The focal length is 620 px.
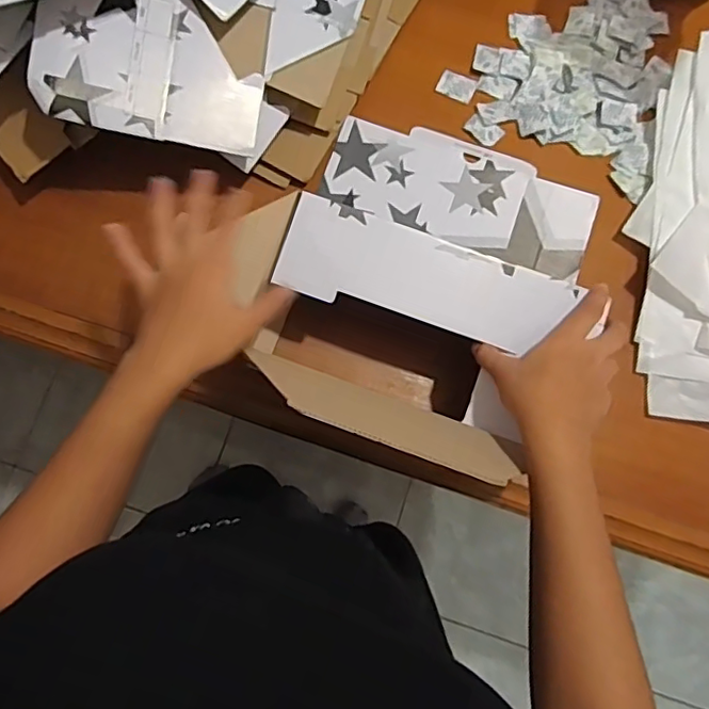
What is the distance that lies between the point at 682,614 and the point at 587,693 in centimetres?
117.2

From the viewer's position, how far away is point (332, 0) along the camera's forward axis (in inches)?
23.49

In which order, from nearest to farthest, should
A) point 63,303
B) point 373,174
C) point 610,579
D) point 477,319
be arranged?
point 610,579 < point 477,319 < point 63,303 < point 373,174

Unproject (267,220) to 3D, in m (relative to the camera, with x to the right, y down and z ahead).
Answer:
(-0.078, -0.117, 0.525)

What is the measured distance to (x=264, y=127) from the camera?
607 millimetres

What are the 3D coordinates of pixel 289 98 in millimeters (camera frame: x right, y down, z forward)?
(-68, -260, 612)

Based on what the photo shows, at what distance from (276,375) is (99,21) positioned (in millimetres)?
360

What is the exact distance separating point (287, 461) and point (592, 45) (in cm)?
96.6

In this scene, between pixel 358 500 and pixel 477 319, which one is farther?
pixel 358 500

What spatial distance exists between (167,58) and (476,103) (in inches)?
12.96

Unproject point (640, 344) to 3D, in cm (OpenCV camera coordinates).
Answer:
(27.8, -1.1, 62.8)

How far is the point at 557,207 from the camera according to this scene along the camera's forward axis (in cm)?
65.5

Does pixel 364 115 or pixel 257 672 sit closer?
pixel 257 672

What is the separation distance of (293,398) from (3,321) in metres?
0.302

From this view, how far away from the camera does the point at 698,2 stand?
2.408 ft

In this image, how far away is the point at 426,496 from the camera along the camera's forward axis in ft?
4.416

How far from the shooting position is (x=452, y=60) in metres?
0.681

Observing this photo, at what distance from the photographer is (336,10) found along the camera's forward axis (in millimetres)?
600

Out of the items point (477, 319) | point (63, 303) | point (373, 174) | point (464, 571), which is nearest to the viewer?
point (477, 319)

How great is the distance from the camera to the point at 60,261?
595mm

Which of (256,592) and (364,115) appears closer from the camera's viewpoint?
(256,592)

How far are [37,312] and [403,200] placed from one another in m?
0.387

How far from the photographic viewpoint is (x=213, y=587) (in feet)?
1.508
